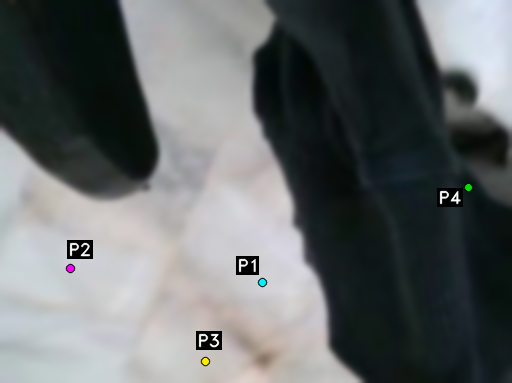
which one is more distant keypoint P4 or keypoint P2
keypoint P2
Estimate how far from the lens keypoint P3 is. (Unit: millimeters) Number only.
1138
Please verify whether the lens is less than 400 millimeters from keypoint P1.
no
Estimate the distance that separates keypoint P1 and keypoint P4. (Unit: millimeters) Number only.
938
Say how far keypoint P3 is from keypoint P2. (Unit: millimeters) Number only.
288
